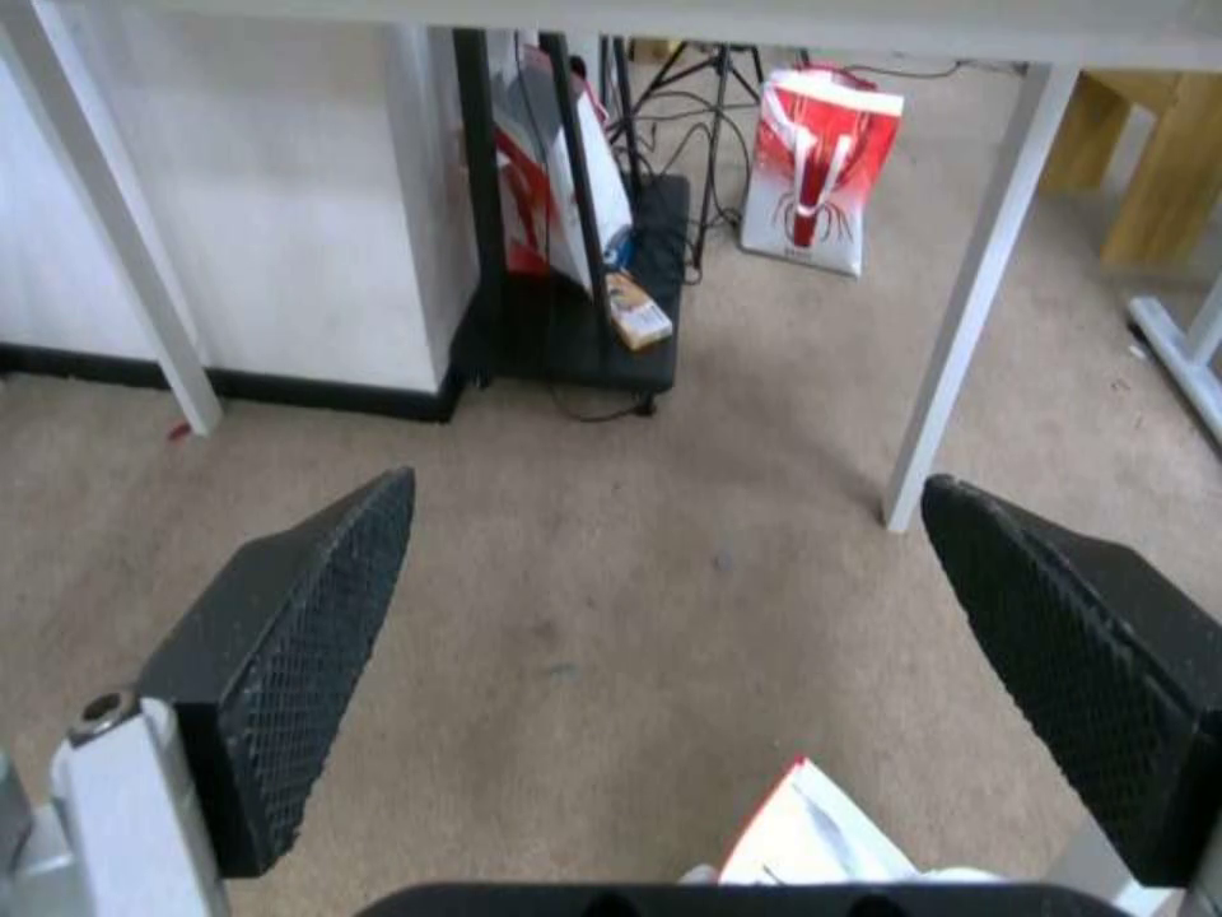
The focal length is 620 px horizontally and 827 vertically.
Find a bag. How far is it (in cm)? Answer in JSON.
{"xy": [825, 135], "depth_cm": 132.9}
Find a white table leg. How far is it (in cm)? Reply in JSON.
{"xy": [1050, 84], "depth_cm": 61.9}
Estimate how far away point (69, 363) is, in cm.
116.4
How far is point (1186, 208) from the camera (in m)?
1.47
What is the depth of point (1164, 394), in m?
1.22
